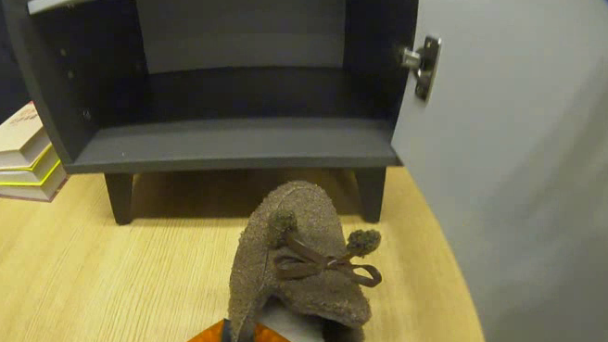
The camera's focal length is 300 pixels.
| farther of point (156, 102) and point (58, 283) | point (156, 102) |
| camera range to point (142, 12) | 37 cm |
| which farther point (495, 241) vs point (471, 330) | point (471, 330) |
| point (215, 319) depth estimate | 24 cm |
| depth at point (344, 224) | 35 cm |
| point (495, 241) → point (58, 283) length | 40 cm |
